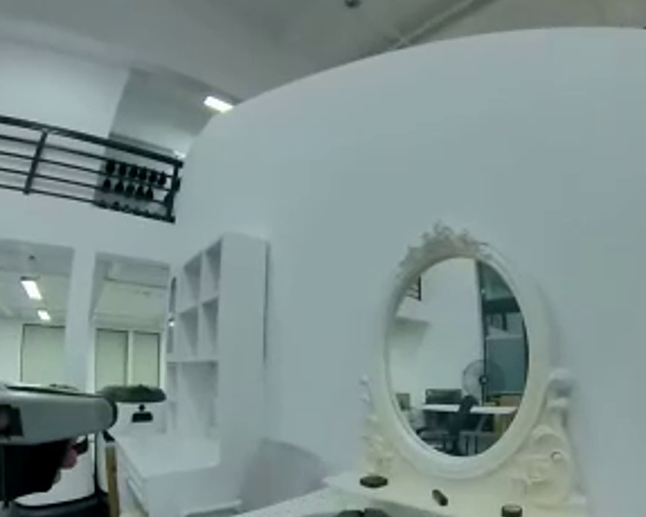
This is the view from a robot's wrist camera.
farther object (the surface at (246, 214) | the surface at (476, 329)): The surface at (246, 214).
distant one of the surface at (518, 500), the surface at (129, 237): The surface at (129, 237).
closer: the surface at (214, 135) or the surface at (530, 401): The surface at (530, 401).
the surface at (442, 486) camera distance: 72.6 cm.
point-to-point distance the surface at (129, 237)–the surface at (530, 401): 373.0 cm.
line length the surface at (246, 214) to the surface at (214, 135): 143.3 cm.
